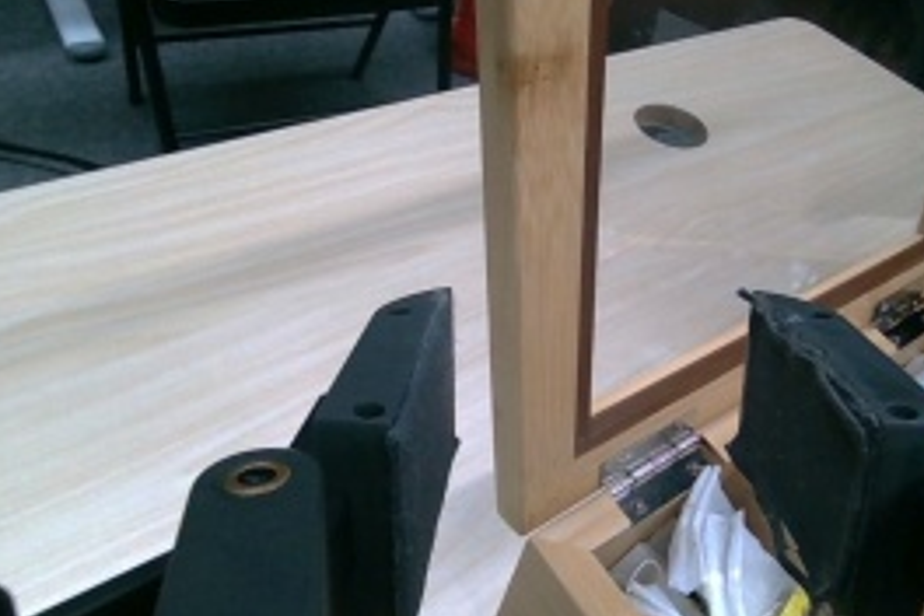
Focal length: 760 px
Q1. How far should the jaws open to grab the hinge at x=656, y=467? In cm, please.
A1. Roughly 1.8 centimeters.

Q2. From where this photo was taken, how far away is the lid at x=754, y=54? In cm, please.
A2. Estimated at 18.8 centimeters.

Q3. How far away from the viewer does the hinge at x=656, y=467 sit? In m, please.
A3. It's 0.220 meters away.

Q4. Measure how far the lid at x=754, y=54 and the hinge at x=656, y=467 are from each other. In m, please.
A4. Just about 0.115 meters.

